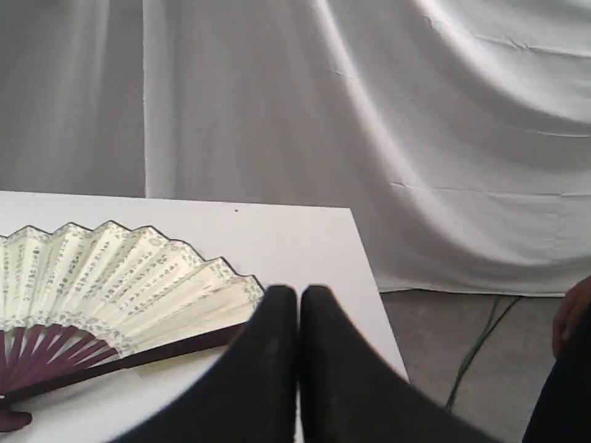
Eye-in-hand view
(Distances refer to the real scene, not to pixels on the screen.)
Between the point at x=531, y=370 and the point at x=238, y=94, the distance is 1.2 meters.
A string stretched from the point at x=406, y=385 to the point at x=559, y=224 would measure 2.1 meters.
The Euclidean distance from the point at x=380, y=135 to the point at x=217, y=291 measures 1.1 meters.
Comparing the point at x=380, y=135 with the point at x=406, y=385, the object at greater depth is the point at x=380, y=135.
